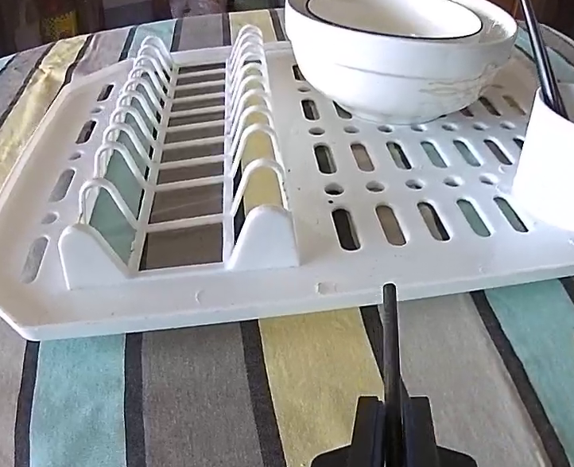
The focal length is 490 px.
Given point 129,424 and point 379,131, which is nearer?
point 129,424

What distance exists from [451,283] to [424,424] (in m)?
0.116

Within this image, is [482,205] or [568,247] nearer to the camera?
[568,247]

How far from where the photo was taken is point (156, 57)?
0.370 meters

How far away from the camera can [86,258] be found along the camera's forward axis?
0.199 m

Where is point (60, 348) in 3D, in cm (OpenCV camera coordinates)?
(-10.4, 4.7, 19.9)

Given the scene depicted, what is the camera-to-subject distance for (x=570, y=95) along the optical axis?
238mm

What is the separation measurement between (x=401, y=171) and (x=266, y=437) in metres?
0.172

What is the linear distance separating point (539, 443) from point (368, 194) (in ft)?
0.503

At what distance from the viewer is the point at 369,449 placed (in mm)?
92

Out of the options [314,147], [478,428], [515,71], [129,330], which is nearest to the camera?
[478,428]

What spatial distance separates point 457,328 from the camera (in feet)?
0.651

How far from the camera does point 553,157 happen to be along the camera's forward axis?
217 millimetres

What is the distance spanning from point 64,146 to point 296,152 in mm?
160

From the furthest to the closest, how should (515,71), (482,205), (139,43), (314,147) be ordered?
1. (139,43)
2. (515,71)
3. (314,147)
4. (482,205)

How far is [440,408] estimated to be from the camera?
17.1 cm

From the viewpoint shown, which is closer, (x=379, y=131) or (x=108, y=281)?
(x=108, y=281)

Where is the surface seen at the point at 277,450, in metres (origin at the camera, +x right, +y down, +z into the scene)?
(-0.006, 0.076, 0.162)

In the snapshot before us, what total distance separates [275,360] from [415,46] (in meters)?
0.176

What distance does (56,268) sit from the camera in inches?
8.61

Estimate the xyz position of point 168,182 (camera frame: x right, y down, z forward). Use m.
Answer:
(-0.069, -0.030, 0.276)

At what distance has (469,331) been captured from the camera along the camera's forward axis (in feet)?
0.647
